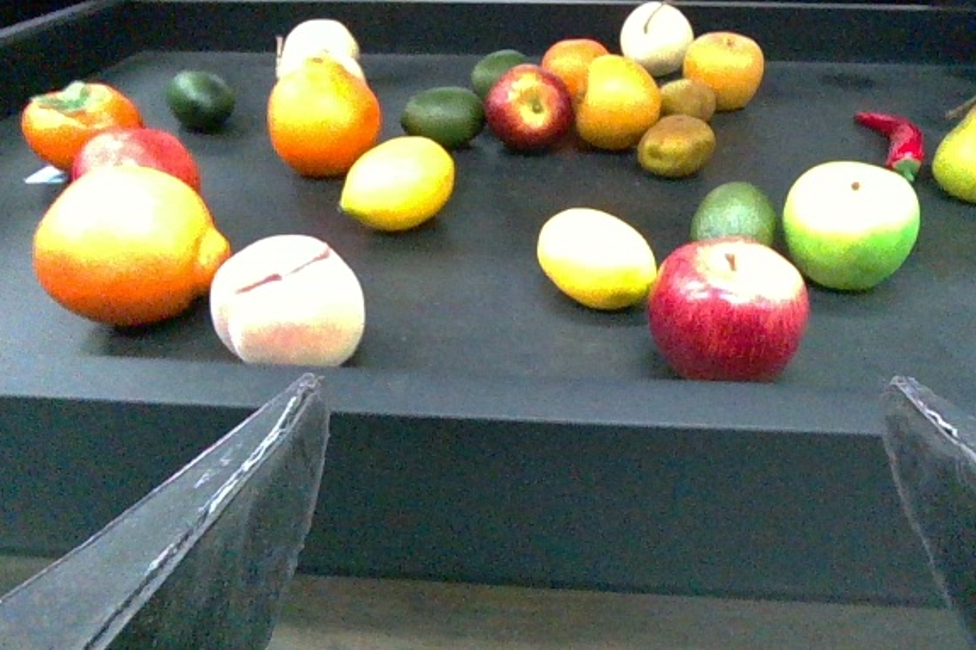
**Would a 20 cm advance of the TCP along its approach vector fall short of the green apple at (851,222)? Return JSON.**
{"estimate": true}

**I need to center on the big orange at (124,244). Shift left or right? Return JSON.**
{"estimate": "left"}

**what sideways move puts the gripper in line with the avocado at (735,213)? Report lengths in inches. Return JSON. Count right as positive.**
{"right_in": 4.8}

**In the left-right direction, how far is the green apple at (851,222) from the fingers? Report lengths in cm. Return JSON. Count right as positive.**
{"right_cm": 18.5}

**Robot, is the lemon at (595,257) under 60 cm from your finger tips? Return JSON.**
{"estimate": true}

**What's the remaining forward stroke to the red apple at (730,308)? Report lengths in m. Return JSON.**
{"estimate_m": 0.194}

